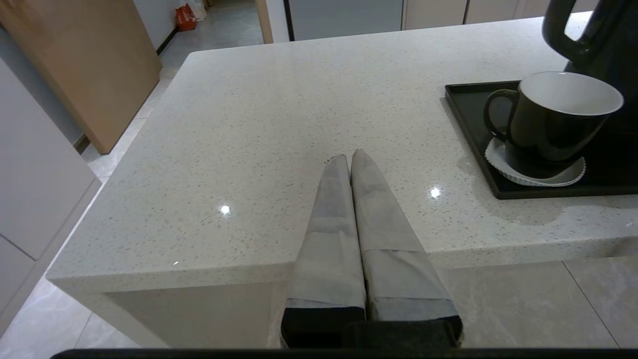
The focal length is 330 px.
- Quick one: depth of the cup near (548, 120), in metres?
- 0.326 metres.
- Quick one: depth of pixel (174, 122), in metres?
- 0.581 metres.
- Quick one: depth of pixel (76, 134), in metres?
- 2.038 metres.
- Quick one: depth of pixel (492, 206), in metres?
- 0.376 metres.
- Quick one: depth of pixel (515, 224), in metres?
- 0.356 metres.
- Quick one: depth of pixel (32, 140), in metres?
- 1.483 metres.
